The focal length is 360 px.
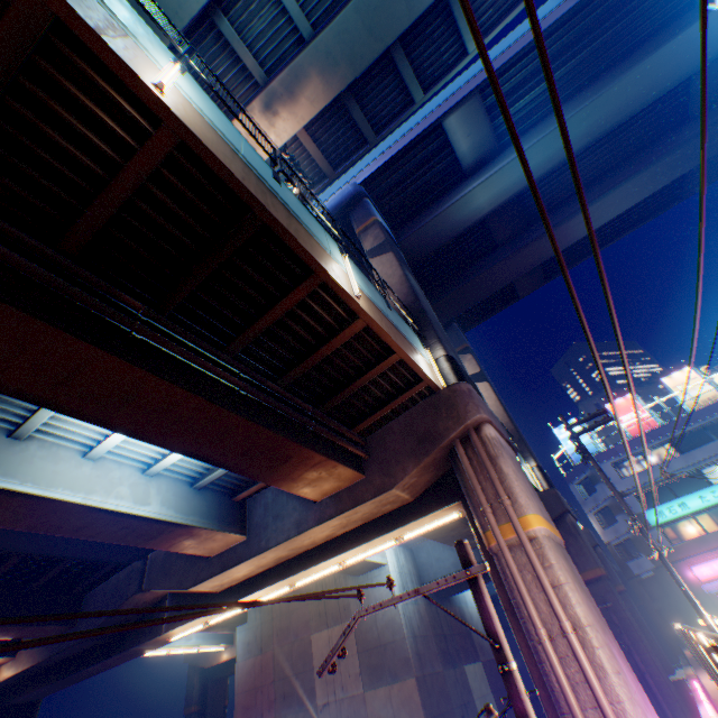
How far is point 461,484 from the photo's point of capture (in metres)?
10.4

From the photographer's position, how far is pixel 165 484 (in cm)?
1180

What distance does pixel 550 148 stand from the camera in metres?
22.0

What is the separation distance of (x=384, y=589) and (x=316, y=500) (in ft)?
35.7

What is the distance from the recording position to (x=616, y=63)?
20.8m

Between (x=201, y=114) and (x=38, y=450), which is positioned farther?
(x=38, y=450)

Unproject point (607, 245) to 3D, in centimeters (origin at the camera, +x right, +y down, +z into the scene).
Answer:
(2097, -961, 3030)

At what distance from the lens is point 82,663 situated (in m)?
17.4

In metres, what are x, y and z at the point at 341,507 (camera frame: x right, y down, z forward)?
(-0.56, 4.81, 11.61)

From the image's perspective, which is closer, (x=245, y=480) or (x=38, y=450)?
(x=38, y=450)

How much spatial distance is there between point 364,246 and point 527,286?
62.5ft

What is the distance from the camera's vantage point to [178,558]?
1494 centimetres

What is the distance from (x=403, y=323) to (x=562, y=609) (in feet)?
28.0

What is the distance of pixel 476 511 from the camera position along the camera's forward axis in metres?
9.76

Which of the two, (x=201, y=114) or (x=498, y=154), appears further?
(x=498, y=154)

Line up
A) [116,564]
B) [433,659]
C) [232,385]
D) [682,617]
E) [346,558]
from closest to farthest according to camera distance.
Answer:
1. [232,385]
2. [346,558]
3. [116,564]
4. [433,659]
5. [682,617]

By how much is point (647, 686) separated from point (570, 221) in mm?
26212

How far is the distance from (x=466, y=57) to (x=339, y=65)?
22.7 ft

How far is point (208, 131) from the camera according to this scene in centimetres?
614

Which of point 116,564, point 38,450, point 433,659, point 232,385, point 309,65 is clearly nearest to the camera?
point 232,385

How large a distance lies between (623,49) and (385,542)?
94.5ft

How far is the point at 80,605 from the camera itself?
1719 cm

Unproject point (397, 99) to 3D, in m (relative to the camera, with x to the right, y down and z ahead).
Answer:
(2.05, -13.75, 19.00)
